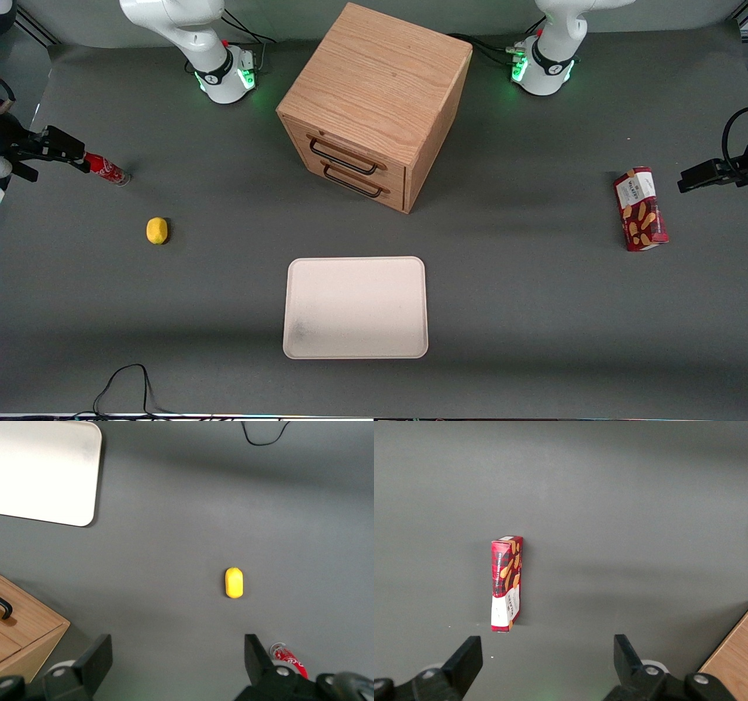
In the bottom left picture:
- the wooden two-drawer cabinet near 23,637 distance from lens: 49.3 centimeters
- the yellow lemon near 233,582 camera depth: 57.5 centimeters
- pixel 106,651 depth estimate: 13.6 centimeters
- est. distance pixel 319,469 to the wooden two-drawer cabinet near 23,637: 82.6 centimeters
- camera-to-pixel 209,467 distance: 58.8 centimeters
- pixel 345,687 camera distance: 8.5 centimeters
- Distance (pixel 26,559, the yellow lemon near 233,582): 57.0 centimeters
